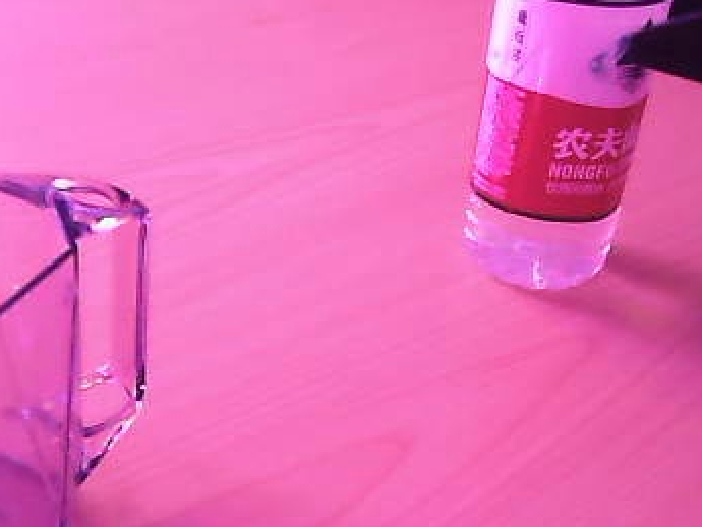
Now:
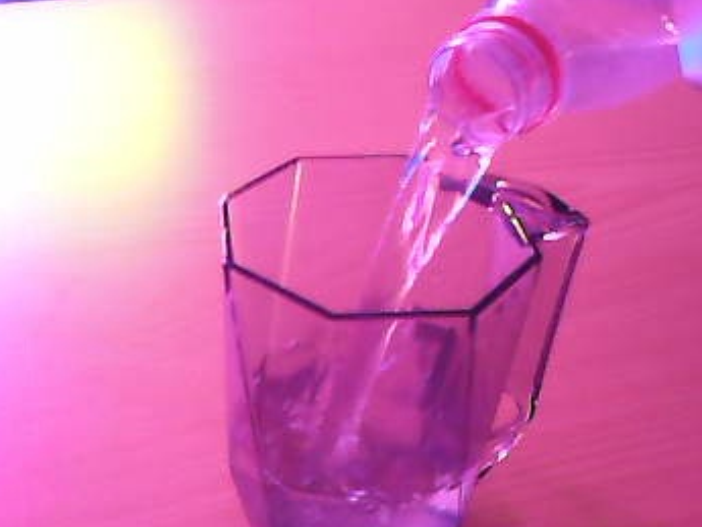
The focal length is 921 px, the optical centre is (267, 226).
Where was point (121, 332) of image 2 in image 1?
out of view
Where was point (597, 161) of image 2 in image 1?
[236, 146]
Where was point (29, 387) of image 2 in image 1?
out of view
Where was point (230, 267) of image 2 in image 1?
out of view
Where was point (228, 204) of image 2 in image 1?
out of view
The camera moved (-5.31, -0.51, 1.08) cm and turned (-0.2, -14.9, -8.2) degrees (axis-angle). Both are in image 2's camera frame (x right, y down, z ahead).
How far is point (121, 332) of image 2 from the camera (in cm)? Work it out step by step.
Same point in image 1: out of view, so can't triangulate
Estimated depth ≈ 35.9 cm
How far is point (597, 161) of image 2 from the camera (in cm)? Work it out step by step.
Same point in image 1: (236, 146)
Lens distortion: small
Without the rotation = (236, 146) rotated by (0.2, 14.9, 8.2) degrees = (491, 154)
Parallax in x = 491 - 597 = -106 px
Pixels from centre = 491 - 267 = 224 px
Depth = (focal length * move right - pixels from centre * move ahead) / parallax = (921 * (-5.31) - 224 * 1.08) / (-106) = (-4890.51 - 241.92) / (-106) = -5132.43 / (-106) = 48.4 cm
